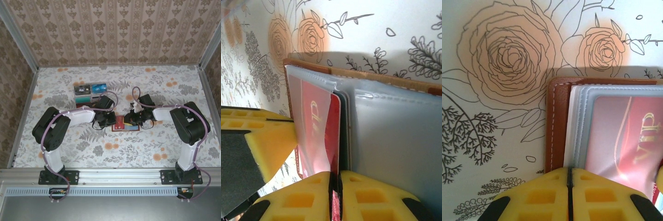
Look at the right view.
Input: Please estimate the fingertips' distance from the red credit card at 629,138. No need to be exact. Answer in a sentence.
Output: Measured from the fingertips, the red credit card at 629,138 is 37 millimetres away.
